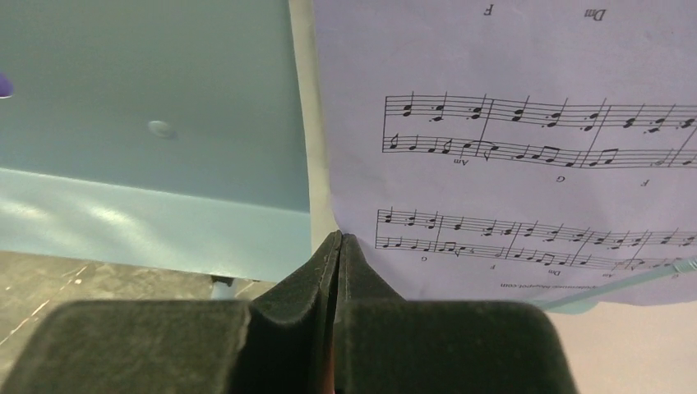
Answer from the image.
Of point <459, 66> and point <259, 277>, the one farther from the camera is point <259, 277>.
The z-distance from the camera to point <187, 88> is 11.4cm.
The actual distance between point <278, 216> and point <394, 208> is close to 6.4cm.
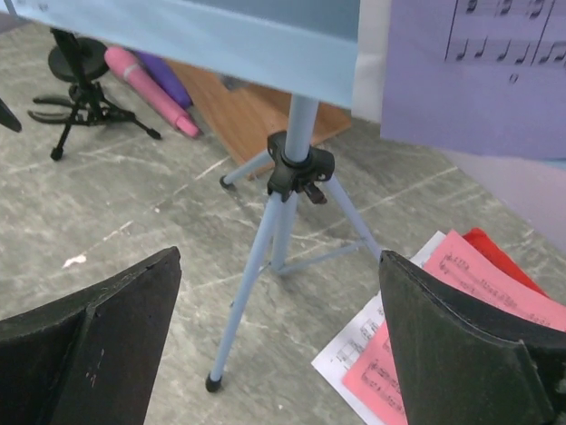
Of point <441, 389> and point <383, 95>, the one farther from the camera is point <383, 95>.
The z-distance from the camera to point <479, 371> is 6.8cm.
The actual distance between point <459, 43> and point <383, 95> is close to 3.0cm.
